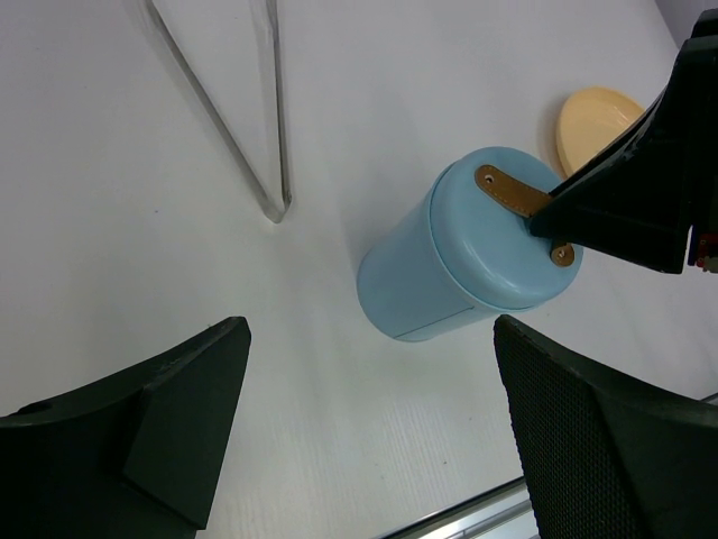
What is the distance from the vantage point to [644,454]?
67mm

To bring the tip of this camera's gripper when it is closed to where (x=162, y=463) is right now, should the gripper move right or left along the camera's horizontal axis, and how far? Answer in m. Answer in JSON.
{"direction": "left", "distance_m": 0.043}

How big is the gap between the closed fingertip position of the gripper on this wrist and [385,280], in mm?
201

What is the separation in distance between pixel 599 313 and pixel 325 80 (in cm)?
40.2

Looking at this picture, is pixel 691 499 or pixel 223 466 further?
pixel 223 466

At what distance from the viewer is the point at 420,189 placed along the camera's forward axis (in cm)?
46.6

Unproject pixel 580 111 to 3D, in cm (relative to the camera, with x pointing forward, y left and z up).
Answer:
(57.8, -28.7, 21.1)

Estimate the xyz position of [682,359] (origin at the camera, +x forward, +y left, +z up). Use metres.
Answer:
(0.520, -0.381, -0.107)

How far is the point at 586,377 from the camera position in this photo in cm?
9.1

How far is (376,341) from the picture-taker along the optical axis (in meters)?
0.40

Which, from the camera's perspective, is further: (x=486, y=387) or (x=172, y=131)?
(x=486, y=387)

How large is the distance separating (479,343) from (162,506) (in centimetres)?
37.9

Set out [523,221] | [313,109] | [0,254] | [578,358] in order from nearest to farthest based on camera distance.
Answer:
[578,358], [523,221], [0,254], [313,109]

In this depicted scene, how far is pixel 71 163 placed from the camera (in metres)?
0.36

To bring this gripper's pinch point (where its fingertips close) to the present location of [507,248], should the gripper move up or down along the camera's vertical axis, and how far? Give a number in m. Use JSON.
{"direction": "up", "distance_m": 0.032}

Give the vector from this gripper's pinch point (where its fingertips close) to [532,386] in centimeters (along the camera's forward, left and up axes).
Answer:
(-3.5, -4.3, -1.1)

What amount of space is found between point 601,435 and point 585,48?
721mm

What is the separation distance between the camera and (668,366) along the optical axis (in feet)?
1.67

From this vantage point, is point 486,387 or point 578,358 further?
point 486,387

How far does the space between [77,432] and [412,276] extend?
10.08 inches

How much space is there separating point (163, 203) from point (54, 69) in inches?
6.02

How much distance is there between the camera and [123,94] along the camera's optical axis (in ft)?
1.28

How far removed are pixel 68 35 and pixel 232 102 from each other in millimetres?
150

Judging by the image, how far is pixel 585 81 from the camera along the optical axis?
2.022ft

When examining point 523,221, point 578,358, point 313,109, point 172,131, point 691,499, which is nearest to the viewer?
point 691,499

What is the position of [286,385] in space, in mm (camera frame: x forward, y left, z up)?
(363, 65, -96)

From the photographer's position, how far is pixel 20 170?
34.4 centimetres
